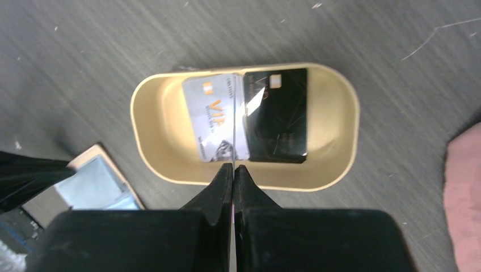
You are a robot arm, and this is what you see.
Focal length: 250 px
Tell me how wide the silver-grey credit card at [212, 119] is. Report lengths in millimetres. ~55mm
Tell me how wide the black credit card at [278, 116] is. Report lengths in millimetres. ~55mm
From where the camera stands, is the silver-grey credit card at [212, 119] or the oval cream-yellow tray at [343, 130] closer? The oval cream-yellow tray
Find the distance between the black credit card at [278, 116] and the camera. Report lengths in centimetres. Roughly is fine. ~23cm
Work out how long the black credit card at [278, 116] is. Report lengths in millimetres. ~86mm
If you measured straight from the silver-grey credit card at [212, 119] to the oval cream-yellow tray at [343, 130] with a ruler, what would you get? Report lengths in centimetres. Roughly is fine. ~12cm
